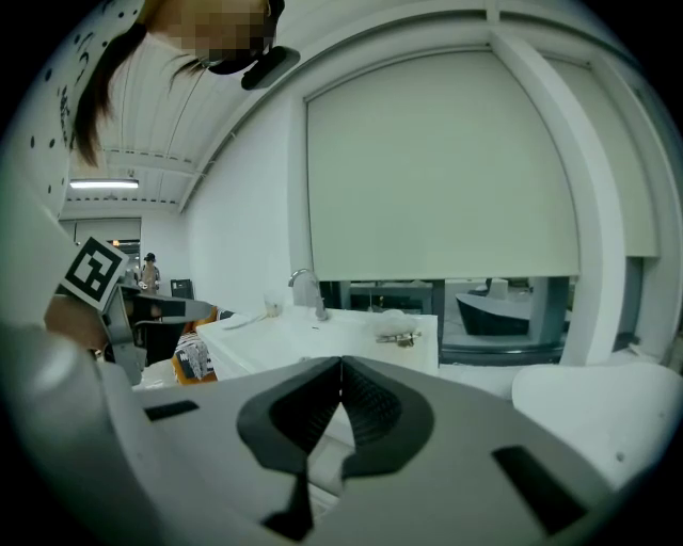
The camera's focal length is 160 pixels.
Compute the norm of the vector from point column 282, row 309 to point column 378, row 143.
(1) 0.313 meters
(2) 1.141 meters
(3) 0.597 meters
(2) 1.141 meters
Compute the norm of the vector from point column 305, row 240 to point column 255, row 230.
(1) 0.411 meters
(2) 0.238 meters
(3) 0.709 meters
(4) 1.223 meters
(1) 0.411 meters
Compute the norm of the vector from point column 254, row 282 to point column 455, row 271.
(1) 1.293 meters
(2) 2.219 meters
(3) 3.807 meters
(1) 1.293 meters
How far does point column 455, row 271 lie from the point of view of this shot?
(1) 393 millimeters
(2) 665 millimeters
(2) 665 millimeters
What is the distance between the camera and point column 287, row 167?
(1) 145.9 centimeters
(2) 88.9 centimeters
(2) 88.9 centimeters
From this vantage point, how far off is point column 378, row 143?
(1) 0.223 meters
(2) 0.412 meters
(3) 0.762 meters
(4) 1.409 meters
(3) 0.762 meters
